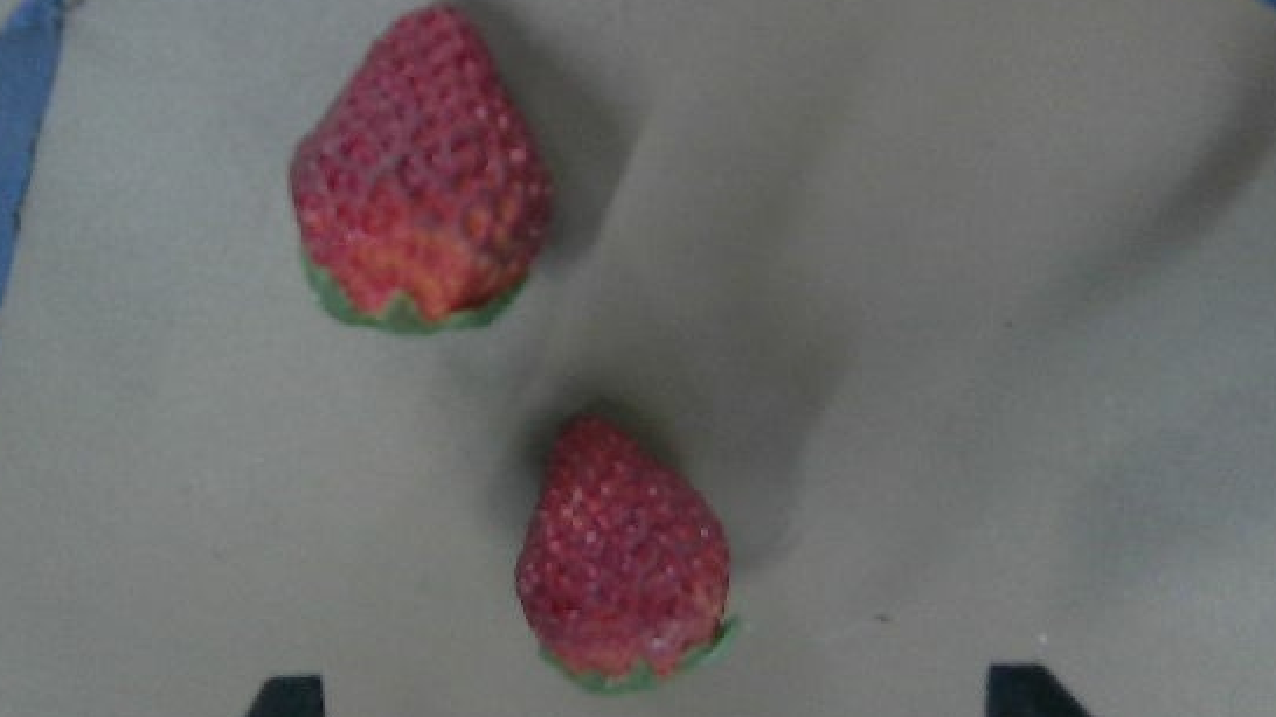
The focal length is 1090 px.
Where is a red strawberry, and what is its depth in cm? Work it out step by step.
Position in the image: (419, 183)
Edges: (355, 75), (479, 324)
Span in pixels = √((479 - 355)² + (324 - 75)²) = 278 px
True span ≈ 3.3 cm
Distance from the camera = focal length × true span / span in pixels = 1090 × 3.3 / 278 = 12.9 cm
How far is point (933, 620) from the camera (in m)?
0.176
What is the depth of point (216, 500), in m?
0.178
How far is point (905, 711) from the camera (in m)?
0.185
